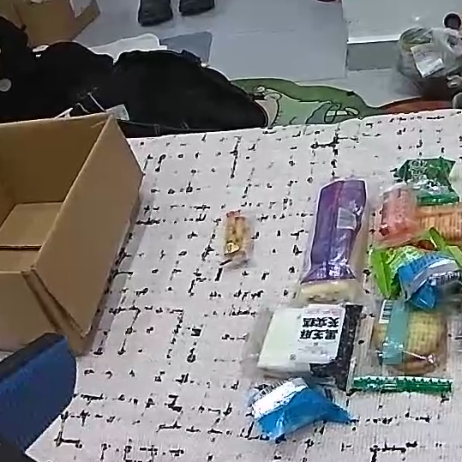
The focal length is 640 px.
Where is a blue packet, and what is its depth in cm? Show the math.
Position in the image: (283, 408)
Edges: (252, 417), (330, 398)
Size in pixels = √((330 − 252)² + (417 − 398)²) = 80 px
Real size ≈ 5.0 cm
Distance from the camera = focal length × real size ÷ size in pixels = 640 × 5.0 ÷ 80 = 40.0 cm
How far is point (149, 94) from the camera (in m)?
1.304
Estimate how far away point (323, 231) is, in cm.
49.7
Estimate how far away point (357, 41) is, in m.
1.593
